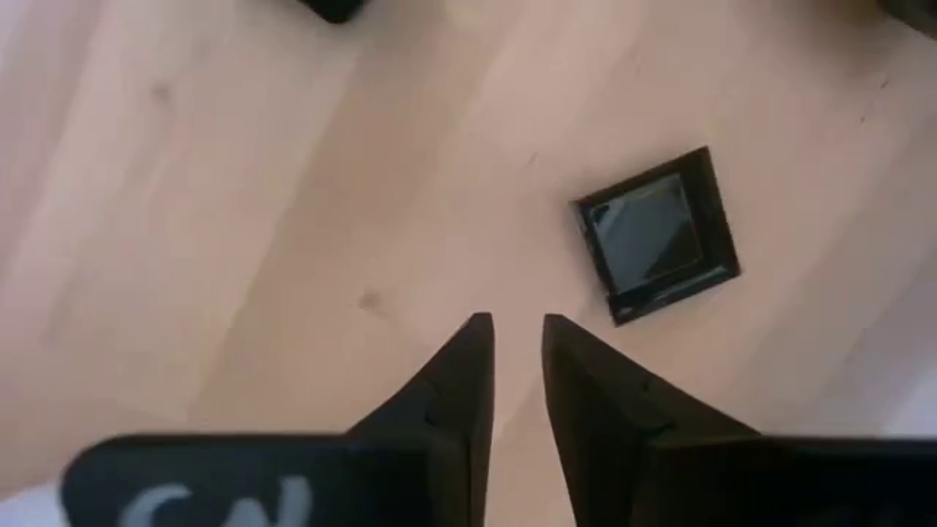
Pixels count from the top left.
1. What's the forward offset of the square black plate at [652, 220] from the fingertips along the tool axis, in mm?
roughly 112 millimeters
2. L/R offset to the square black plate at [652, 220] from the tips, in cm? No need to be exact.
7 centimeters to the right
